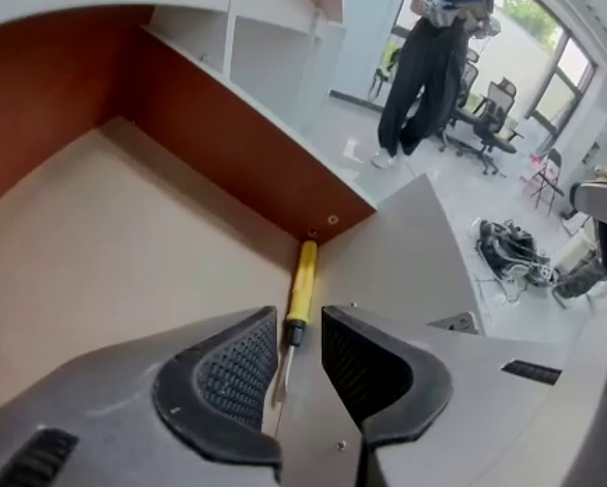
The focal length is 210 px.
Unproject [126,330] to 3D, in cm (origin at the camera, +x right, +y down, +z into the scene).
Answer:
(-11.4, 6.3, 11.3)

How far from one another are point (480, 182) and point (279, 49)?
2330 millimetres

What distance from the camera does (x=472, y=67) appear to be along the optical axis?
157.1 cm

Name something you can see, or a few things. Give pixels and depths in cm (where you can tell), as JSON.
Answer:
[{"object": "drawer", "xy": [52, 253]}, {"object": "screwdriver", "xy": [301, 283], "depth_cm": 20.5}]

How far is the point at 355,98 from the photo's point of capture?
2.212 meters

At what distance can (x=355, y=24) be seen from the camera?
1.494 meters

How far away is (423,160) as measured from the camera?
5.473 feet

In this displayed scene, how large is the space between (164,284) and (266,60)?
0.647 m

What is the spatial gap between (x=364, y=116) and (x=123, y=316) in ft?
8.071

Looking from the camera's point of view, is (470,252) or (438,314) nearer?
(438,314)

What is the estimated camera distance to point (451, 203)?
1336 millimetres

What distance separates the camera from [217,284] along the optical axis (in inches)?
6.50

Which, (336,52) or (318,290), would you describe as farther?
(336,52)

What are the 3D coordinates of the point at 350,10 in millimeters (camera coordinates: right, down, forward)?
(540, -2392, 1374)

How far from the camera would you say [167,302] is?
136 mm

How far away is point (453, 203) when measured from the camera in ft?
4.416

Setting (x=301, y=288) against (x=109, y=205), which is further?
(x=301, y=288)

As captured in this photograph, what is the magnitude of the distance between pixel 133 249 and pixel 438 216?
224 millimetres
